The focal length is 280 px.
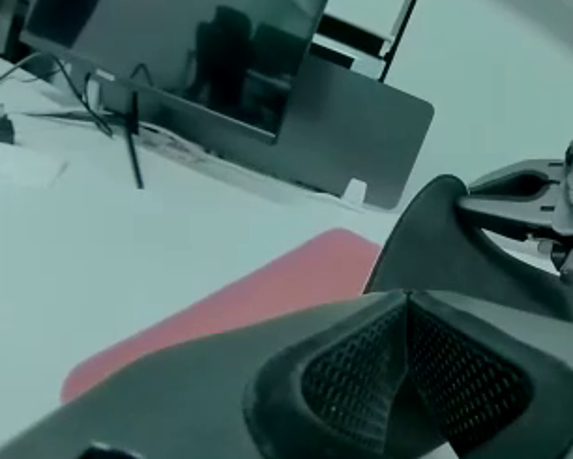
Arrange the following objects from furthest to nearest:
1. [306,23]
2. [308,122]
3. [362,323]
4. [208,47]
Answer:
[308,122] > [208,47] > [306,23] > [362,323]

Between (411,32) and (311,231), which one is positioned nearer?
(311,231)

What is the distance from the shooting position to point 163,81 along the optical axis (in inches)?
15.66

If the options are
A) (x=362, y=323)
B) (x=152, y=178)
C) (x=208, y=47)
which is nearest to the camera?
(x=362, y=323)

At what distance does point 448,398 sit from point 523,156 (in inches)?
37.37

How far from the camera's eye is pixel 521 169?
0.679 ft

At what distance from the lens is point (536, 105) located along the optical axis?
593 mm

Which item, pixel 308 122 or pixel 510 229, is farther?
pixel 308 122

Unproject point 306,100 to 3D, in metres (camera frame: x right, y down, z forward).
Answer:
(0.025, -0.235, 0.498)

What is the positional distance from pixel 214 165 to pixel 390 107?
13.64 inches

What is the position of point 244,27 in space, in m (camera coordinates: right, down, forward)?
(-0.076, -0.259, 0.336)

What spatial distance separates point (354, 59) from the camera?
71.1 centimetres

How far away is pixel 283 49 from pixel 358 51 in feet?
1.644

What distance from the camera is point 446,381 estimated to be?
8.4 centimetres

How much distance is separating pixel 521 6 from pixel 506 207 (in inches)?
34.31

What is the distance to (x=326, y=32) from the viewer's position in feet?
2.336

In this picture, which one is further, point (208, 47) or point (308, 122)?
point (308, 122)

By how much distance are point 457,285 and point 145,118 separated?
0.638 m

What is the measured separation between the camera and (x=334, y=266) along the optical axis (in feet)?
1.184

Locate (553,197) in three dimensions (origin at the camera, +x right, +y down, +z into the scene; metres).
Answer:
(0.211, -0.014, 0.162)

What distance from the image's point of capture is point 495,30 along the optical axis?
1.767ft

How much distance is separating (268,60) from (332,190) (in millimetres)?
285

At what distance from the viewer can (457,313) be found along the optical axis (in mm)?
86
